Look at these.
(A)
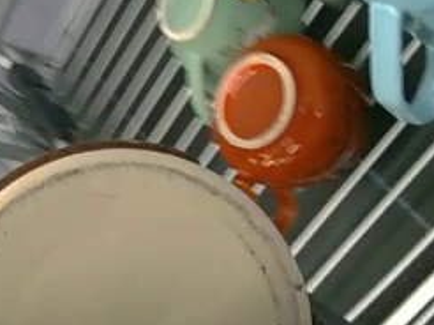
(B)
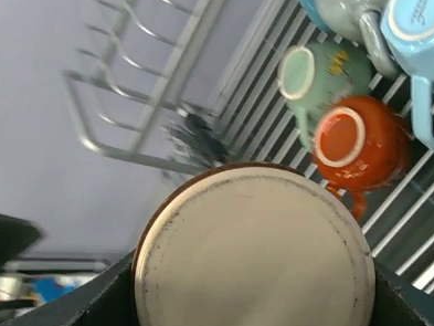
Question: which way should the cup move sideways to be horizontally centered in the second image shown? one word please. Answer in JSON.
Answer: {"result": "left"}

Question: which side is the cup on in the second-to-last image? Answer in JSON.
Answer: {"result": "right"}

